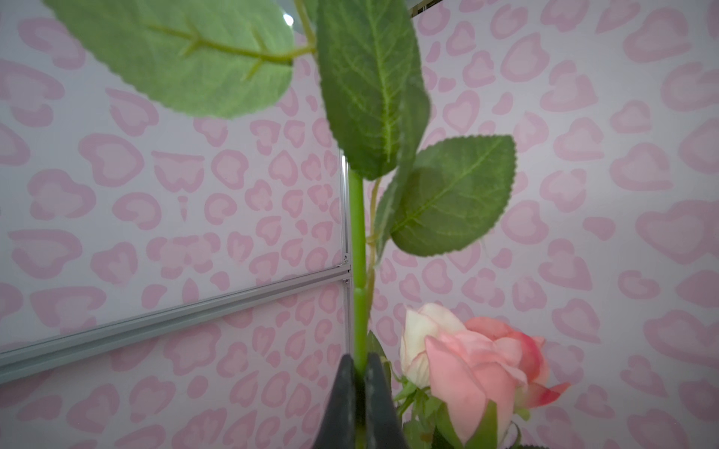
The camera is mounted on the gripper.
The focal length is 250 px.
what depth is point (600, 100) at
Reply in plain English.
From the look of it, point (600, 100) is 37.3 cm from the camera.
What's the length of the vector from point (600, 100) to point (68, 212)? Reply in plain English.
The segment joining point (600, 100) and point (68, 212) has a length of 77.6 cm.
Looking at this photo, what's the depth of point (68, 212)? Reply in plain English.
Looking through the camera, point (68, 212) is about 34.4 cm away.
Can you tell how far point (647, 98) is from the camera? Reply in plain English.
Point (647, 98) appears at a camera distance of 34.2 cm.
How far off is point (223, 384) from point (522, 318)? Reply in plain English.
In the real scene, point (522, 318) and point (223, 384) are separated by 57.5 cm, point to point.
